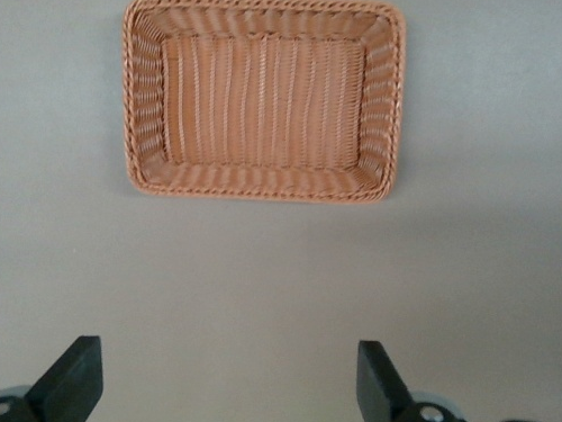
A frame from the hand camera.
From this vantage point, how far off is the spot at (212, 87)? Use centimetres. 58.7 cm
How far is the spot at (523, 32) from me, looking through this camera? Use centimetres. 58.5 cm
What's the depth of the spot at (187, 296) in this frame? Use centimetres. 65.2 cm
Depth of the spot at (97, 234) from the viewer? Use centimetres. 62.8 cm
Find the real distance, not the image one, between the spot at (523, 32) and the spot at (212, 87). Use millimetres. 420 mm
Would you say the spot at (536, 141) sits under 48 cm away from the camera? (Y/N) N
